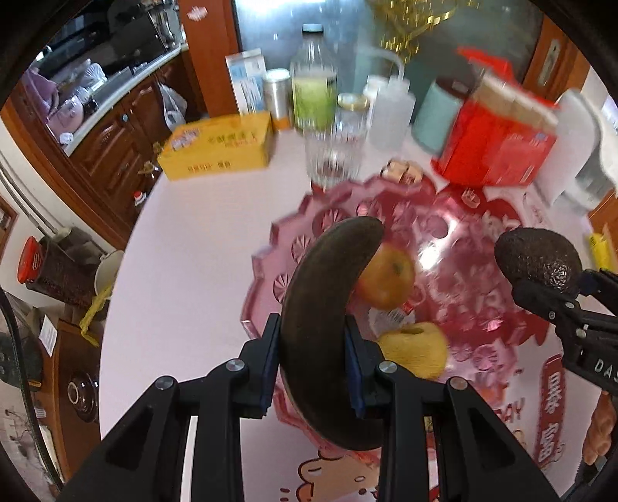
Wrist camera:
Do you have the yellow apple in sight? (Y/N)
Y.

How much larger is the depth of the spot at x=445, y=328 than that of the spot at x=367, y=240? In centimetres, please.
10.4

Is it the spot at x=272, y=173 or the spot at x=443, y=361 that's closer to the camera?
spot at x=443, y=361

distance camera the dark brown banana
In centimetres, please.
10.4

